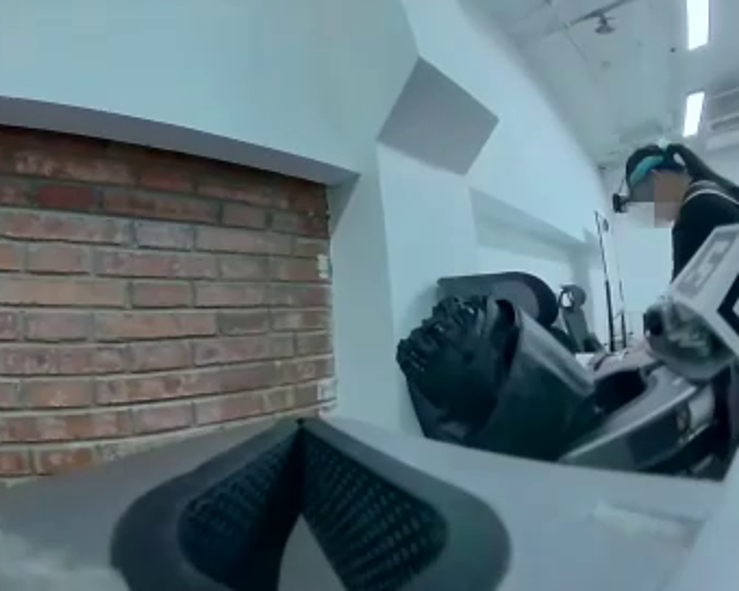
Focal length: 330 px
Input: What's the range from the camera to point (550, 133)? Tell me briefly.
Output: 202.9 cm.
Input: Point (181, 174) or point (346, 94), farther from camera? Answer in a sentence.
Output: That's point (346, 94).
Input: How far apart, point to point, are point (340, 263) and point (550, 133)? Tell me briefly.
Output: Close to 206.6 cm.
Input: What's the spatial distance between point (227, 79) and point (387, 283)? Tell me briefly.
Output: Approximately 52.5 cm.
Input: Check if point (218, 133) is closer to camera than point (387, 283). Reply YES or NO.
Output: YES.
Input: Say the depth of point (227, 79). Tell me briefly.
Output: Depth: 49.0 cm.
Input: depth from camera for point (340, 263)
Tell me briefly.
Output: 79.8 cm, roughly.
